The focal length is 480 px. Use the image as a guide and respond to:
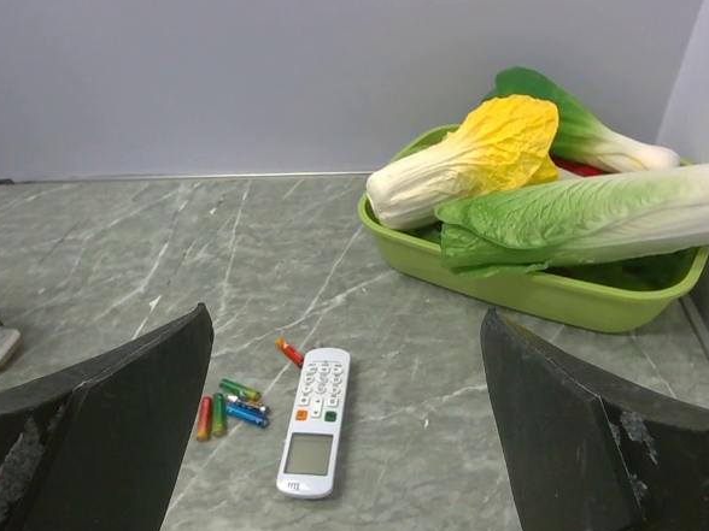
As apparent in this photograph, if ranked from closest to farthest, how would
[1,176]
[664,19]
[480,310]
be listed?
1. [480,310]
2. [664,19]
3. [1,176]

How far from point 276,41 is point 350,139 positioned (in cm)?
17.7

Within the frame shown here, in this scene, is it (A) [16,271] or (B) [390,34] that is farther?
(A) [16,271]

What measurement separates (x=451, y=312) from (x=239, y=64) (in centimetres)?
47.8

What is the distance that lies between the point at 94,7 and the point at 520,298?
0.699m

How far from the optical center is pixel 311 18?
25.06 inches

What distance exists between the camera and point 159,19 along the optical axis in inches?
26.38

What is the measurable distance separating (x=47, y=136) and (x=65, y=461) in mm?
951

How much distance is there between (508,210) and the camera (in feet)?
1.384

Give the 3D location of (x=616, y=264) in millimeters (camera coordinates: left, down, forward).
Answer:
(-256, -1, 456)

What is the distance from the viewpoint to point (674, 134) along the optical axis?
607 millimetres

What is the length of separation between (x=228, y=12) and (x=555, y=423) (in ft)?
2.317

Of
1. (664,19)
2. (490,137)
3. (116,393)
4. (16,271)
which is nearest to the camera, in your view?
(116,393)

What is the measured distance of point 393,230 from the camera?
0.514 meters

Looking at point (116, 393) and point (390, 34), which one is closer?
point (116, 393)

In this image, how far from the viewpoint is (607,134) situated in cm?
55.3

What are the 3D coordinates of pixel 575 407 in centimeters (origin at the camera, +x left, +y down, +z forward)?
(-3.9, 2.5, 8.2)

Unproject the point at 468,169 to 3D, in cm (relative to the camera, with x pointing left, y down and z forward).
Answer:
(-11.5, -9.7, 47.7)

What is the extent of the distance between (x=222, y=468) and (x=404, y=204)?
305 millimetres

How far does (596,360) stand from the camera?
0.454m

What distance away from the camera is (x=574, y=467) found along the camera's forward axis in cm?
8.2

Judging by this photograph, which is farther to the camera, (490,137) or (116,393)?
(490,137)

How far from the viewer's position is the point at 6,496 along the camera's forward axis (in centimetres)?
6.6
